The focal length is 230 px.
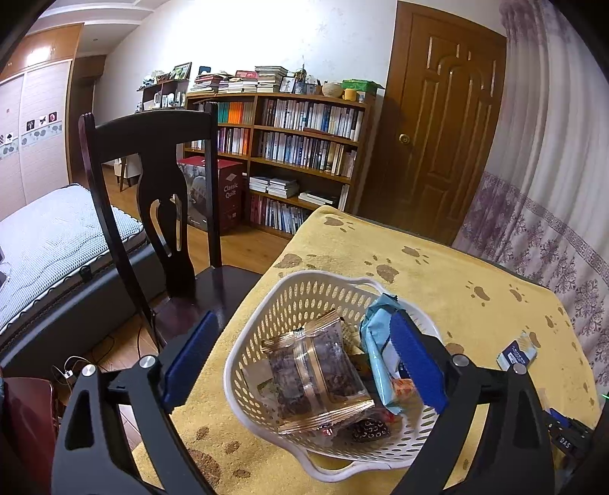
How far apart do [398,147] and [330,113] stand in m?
0.530

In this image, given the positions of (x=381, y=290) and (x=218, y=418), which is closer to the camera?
(x=218, y=418)

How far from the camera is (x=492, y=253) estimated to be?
1.056 metres

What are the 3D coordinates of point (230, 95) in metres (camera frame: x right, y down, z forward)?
(-0.567, -1.208, 1.486)

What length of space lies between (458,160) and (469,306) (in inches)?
57.05

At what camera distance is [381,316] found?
0.165m

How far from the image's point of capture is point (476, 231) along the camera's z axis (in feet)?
3.823

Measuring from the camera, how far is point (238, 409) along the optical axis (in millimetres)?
106

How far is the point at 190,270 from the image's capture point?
2.224 ft

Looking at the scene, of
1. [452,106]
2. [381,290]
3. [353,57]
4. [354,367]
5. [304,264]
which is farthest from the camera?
[353,57]

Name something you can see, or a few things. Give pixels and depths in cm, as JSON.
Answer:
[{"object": "pale blue pack", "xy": [381, 343], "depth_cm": 15.5}, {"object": "basket", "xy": [267, 305], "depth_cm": 18.0}]

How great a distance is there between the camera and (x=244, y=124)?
1588 millimetres

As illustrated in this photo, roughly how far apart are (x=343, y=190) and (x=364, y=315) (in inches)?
56.57

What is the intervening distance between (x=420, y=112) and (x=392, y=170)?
0.483 meters

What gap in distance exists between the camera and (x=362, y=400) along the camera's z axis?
0.120 m

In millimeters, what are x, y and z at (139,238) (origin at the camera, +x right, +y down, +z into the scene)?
(-821, -58, 979)

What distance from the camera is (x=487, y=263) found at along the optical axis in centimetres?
46.1

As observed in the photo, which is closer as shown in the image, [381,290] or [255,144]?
[381,290]
